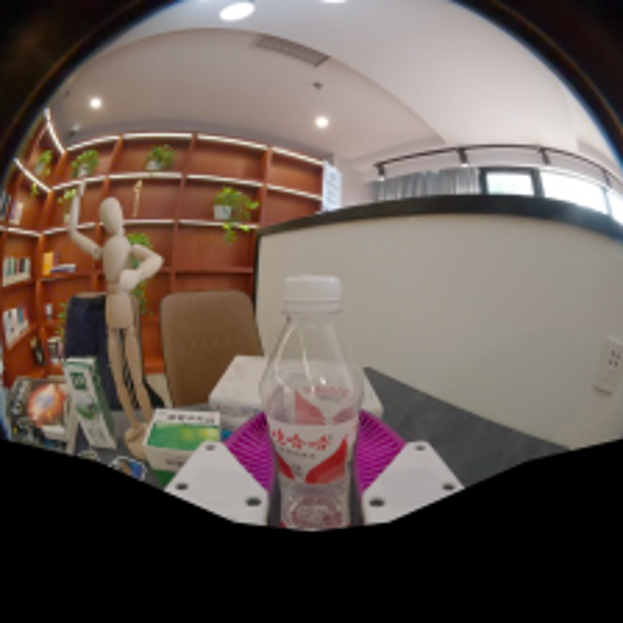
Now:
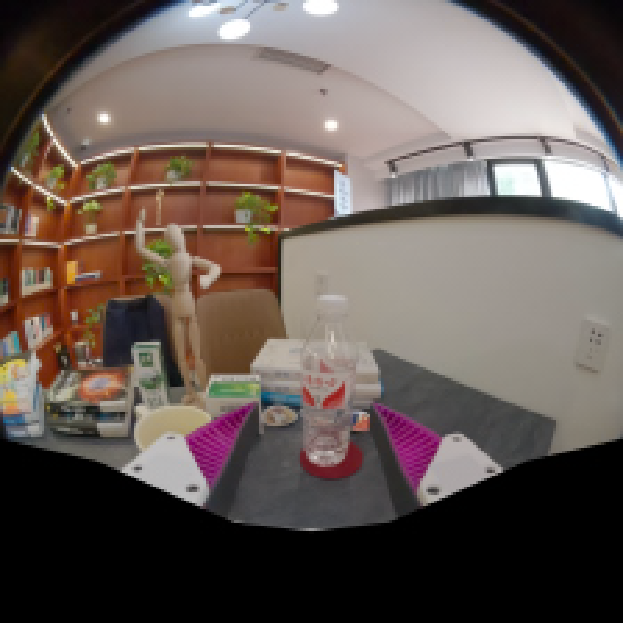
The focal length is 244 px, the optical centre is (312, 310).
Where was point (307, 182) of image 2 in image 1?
[291, 180]
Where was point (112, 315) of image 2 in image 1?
[74, 314]
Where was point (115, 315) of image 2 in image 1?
[76, 314]
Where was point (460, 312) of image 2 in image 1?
[474, 329]
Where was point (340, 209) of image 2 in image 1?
[327, 205]
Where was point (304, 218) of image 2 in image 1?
[286, 217]
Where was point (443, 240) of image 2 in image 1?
[457, 242]
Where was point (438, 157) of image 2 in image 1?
[429, 162]
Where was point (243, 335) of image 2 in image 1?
[212, 342]
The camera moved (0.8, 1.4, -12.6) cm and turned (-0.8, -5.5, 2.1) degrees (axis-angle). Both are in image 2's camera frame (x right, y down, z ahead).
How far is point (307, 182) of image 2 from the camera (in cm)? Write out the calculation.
Same point in image 1: (291, 180)
Lens distortion: too large to triangulate
Estimated depth: about 256.4 cm
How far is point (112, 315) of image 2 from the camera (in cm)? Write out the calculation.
Same point in image 1: (74, 314)
Lens distortion: too large to triangulate
Estimated depth: about 75.9 cm
